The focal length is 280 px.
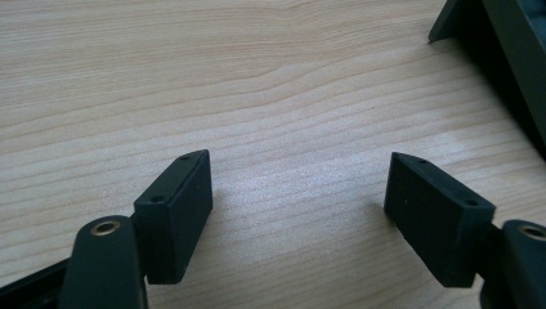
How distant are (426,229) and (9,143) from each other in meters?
0.164

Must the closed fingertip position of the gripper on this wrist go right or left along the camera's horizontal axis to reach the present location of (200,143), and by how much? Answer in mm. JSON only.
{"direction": "left", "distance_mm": 42}

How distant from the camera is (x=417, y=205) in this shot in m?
0.078

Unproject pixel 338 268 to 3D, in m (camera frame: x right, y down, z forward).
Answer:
(0.023, 0.041, 0.100)

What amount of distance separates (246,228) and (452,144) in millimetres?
100

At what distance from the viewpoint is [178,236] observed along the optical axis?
0.069m

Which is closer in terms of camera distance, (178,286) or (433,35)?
(178,286)

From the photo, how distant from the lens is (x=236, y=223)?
0.107 m

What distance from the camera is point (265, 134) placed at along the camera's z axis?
12.7 centimetres

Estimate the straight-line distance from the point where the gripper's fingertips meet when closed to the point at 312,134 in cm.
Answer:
2.3

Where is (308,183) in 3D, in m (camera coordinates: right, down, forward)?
(0.015, 0.012, 0.116)

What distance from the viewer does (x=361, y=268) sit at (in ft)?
0.330

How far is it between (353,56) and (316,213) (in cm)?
9.1

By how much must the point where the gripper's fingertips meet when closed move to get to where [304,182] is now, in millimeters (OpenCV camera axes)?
(3, 4, 3)

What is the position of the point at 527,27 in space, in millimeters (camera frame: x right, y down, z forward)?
(100, -50, 110)

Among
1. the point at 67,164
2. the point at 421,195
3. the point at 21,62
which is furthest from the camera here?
the point at 21,62

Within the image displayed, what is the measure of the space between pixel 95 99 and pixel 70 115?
0.013 m

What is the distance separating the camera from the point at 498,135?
12.9cm

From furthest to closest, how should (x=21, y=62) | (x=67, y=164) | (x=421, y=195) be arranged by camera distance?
(x=21, y=62)
(x=67, y=164)
(x=421, y=195)

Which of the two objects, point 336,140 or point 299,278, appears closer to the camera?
point 299,278

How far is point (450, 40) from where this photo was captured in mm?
159

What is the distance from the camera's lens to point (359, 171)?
4.69 inches

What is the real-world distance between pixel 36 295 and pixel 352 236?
9.3cm

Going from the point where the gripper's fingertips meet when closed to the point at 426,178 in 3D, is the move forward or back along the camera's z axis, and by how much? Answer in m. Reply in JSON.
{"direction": "back", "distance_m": 0.039}

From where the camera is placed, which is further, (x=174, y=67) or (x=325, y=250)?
(x=174, y=67)

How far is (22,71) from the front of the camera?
140mm

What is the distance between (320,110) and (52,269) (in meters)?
0.112
